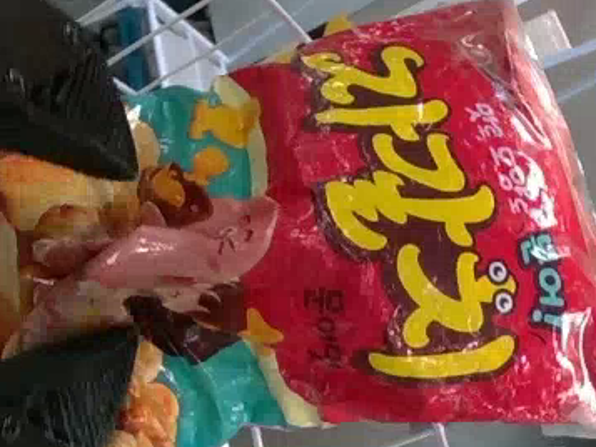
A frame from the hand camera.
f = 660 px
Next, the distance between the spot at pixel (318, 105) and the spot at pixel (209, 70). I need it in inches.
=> I'd say 56.6 inches.
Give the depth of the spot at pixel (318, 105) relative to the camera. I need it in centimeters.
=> Close to 20.8 centimeters.
